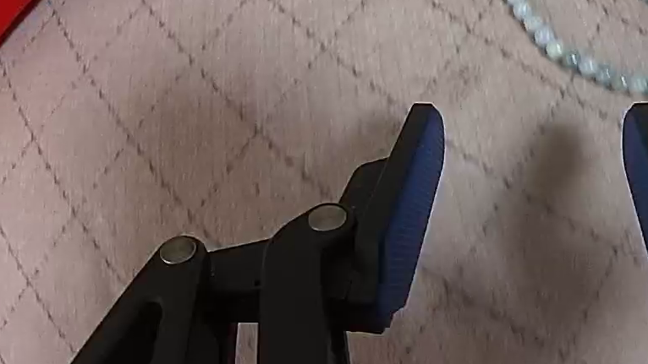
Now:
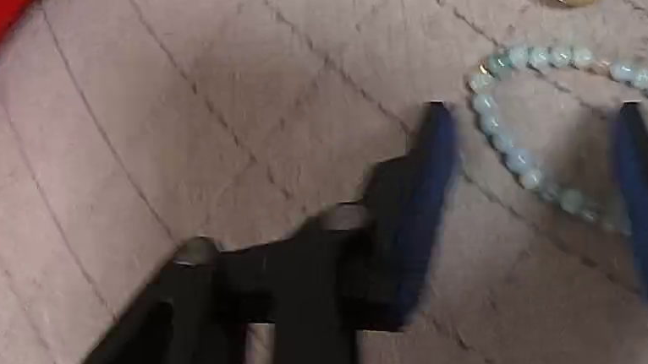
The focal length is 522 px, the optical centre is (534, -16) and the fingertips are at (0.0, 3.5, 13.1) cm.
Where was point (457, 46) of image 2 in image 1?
out of view
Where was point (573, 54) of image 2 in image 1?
out of view
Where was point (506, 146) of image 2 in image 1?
[536, 29]
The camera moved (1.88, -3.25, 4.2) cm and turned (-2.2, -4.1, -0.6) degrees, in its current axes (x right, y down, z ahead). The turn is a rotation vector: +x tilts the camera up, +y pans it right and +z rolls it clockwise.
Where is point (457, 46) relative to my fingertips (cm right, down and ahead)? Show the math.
In image 1: out of view, so can't triangulate
Depth: about 13.9 cm
Right of the camera = (x - centre x) * depth / focal length = (457 - 534) * 13.9 / 522 = -2.1 cm
Down from the camera = (y - centre y) * depth / focal length = (46 - (-16)) * 13.9 / 522 = 1.7 cm
From the fingertips = (right, down, depth) - fingertips = (-2.1, 1.7, 13.9) - (0.0, 3.5, 13.1) = (-2.1, -1.8, 0.8) cm
Between the fingers? maybe
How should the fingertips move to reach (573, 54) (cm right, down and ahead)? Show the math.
In image 1: out of view, so can't triangulate
Depth: about 13.9 cm
Right of the camera = (x - centre x) * depth / focal length = (573 - 534) * 13.9 / 522 = 1.0 cm
Down from the camera = (y - centre y) * depth / focal length = (54 - (-16)) * 13.9 / 522 = 1.9 cm
From the fingertips = (right, down, depth) - fingertips = (1.0, 1.9, 13.9) - (0.0, 3.5, 13.1) = (1.0, -1.6, 0.8) cm
Between the fingers? maybe
